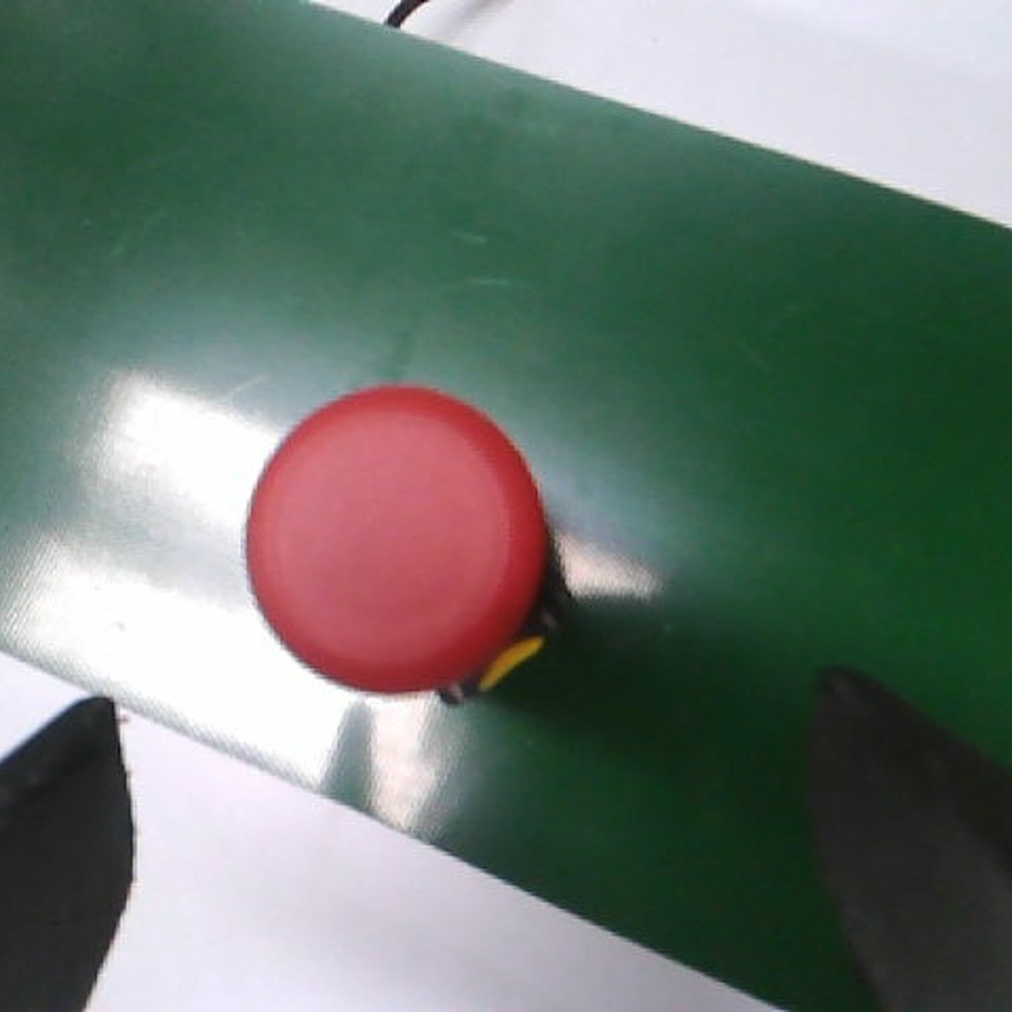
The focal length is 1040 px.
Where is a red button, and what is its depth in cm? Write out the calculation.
Position in the image: (395, 517)
Endpoints: (397, 386), (397, 690)
Size in the image = 690 - 386 = 304 px
Actual size ≈ 3.2 cm
Depth = focal length × actual size / size in the image = 1040 × 3.2 / 304 = 10.9 cm
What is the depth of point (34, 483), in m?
0.214
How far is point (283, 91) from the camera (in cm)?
22.1
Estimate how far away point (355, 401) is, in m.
0.112
